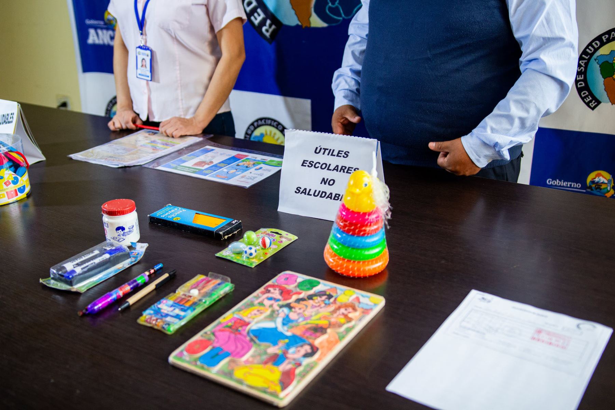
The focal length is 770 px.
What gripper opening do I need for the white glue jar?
0.06 m
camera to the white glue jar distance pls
1.33 m
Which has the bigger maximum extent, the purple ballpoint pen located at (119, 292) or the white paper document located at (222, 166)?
the white paper document
